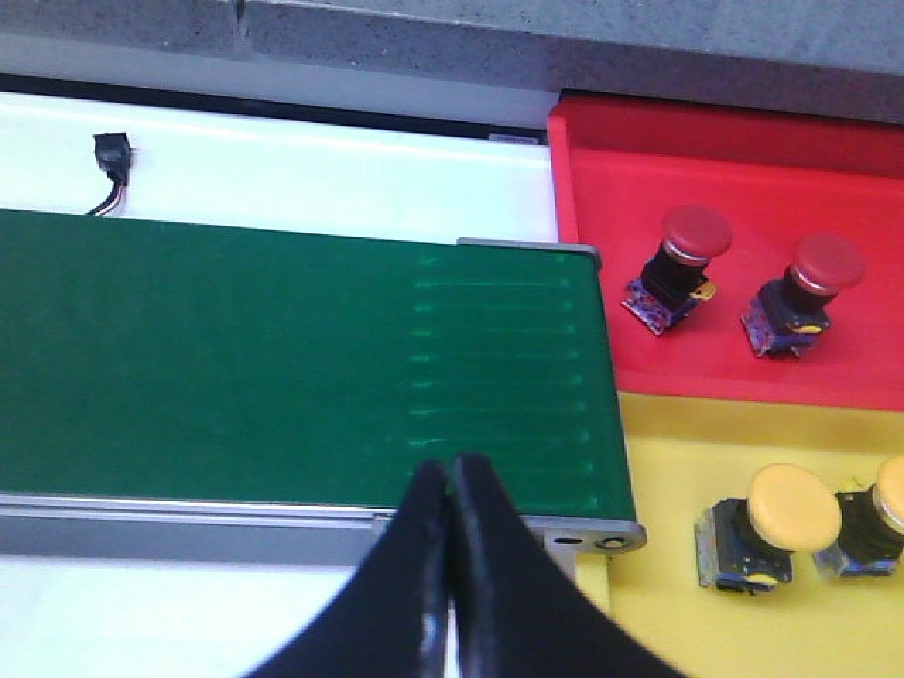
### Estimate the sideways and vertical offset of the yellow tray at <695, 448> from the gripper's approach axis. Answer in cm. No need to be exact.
Right: 13 cm, down: 13 cm.

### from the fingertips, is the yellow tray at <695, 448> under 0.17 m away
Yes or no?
No.

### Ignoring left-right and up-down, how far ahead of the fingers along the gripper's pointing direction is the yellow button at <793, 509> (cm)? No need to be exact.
Roughly 15 cm.

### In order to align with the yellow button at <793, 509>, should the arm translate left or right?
Right.

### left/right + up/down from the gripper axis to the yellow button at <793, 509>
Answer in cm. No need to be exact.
Right: 14 cm, down: 10 cm.

